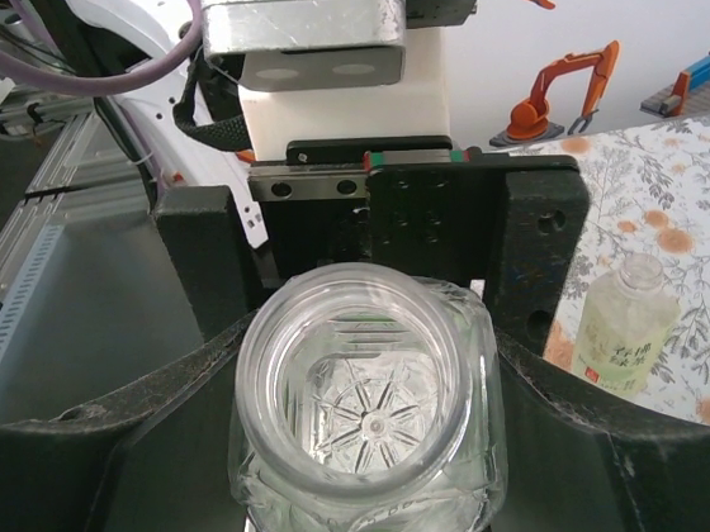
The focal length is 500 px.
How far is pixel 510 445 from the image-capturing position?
0.095 meters

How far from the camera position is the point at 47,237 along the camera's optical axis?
2.807 ft

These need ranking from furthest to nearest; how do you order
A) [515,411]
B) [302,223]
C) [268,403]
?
1. [302,223]
2. [268,403]
3. [515,411]

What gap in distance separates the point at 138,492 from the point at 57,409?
0.673m

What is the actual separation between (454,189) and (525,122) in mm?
746

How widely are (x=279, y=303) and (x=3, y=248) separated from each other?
942 millimetres

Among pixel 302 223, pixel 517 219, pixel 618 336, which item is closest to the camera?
pixel 517 219

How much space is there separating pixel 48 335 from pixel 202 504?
745 millimetres

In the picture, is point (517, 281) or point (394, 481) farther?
point (517, 281)

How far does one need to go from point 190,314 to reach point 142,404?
0.629 m

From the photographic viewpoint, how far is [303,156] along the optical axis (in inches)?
5.98

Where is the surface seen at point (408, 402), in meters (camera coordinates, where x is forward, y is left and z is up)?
(0.113, -0.012, -0.031)

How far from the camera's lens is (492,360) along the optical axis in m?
0.107

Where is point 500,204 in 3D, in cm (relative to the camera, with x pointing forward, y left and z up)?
(14.0, -4.1, 1.7)

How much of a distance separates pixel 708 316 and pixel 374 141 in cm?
54.0

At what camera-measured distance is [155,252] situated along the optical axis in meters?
0.776

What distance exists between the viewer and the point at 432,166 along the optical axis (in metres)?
0.138

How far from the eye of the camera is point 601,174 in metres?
0.689

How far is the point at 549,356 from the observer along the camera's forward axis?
53.6cm

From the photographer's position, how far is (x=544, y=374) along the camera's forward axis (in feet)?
0.311

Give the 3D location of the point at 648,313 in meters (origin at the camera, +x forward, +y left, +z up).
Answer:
(0.346, -0.209, -0.034)

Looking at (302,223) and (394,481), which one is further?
(302,223)

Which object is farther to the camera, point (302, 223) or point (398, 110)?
point (302, 223)
